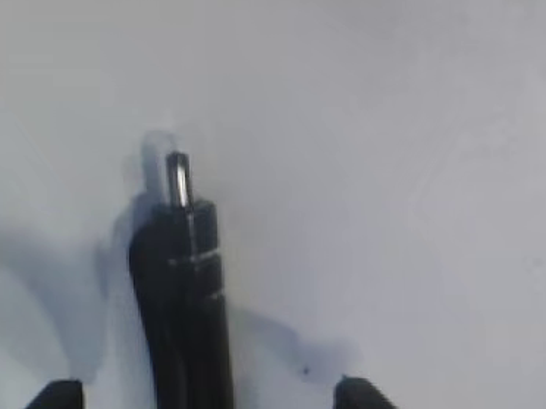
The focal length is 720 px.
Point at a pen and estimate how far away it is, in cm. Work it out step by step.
Location: (175, 266)
Edge pixels: (156, 389), (232, 382)
Size in the image = sqrt((232 - 156)^2 + (389 - 382)^2) = 76 px
Physical size: about 1.4 cm
Distance = focal length * physical size / size in the image = 720 * 1.4 / 76 = 13.3 cm
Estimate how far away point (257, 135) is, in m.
0.125
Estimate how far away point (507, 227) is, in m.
0.131
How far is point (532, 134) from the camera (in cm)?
12.7
